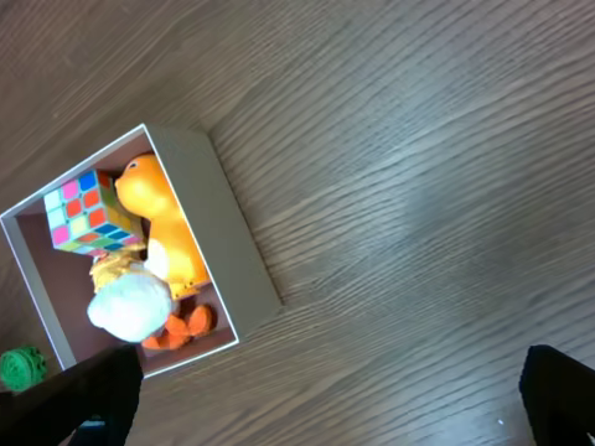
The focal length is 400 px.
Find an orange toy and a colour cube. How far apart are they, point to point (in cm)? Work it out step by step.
Orange toy: at (175, 264), depth ≈ 34.9 cm
Colour cube: at (96, 228), depth ≈ 36.3 cm
Difference in the image plane ≈ 8.4 cm
Depth difference = 36.3 - 34.9 = 1.4 cm
Total distance = sqrt(difference in the image plane^2 + depth difference^2) = sqrt(8.4^2 + 1.4^2) = 8.5 cm
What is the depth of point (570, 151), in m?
0.316
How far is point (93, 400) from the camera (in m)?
0.078
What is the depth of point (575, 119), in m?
0.313
